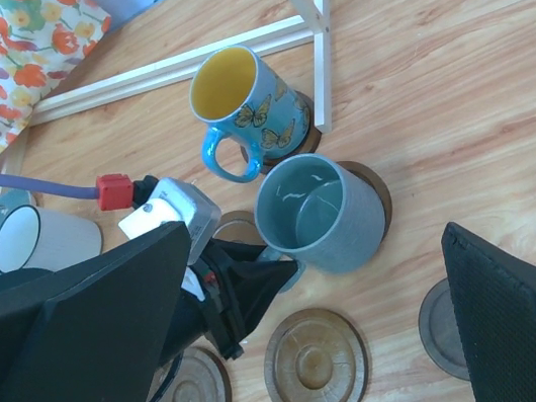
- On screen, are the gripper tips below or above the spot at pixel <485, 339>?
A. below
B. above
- B
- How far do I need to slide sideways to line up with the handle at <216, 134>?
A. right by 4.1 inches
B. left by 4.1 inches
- B
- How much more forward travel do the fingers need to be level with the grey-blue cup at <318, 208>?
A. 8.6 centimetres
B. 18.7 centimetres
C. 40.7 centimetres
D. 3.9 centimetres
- B
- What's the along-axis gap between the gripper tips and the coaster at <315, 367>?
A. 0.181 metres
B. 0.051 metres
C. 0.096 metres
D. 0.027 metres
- B
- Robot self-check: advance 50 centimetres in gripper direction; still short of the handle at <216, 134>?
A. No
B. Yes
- A
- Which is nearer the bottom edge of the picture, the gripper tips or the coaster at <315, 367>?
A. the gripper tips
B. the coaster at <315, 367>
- B
